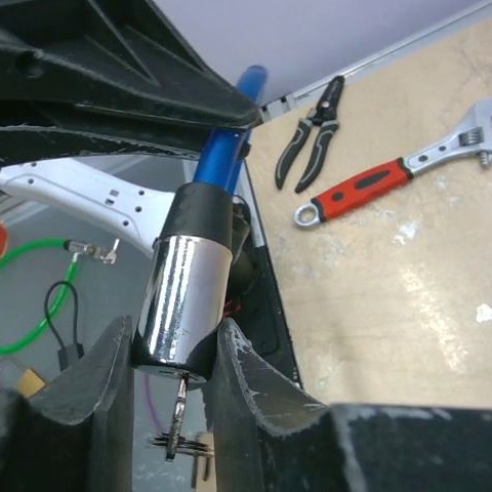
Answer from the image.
Should the photographer's focus distance for the chrome cylinder seen at (x=189, y=292) be set farther or nearer compared with that for the red-handled wrench seen at (x=406, y=169)? -> nearer
If the robot turned its wrist camera as little as possible so that the red-handled wrench seen at (x=406, y=169) ended up dead centre, would it turn left or right? -> right
Which vertical line of a 3x3 composition grid lies farther from the red-handled wrench seen at (x=406, y=169): left or right? -> left
Starting a slow upward pan at the bottom of the picture, which would a viewer see before the other: the chrome cylinder seen at (x=189, y=292) or the red-handled wrench seen at (x=406, y=169)? -> the chrome cylinder
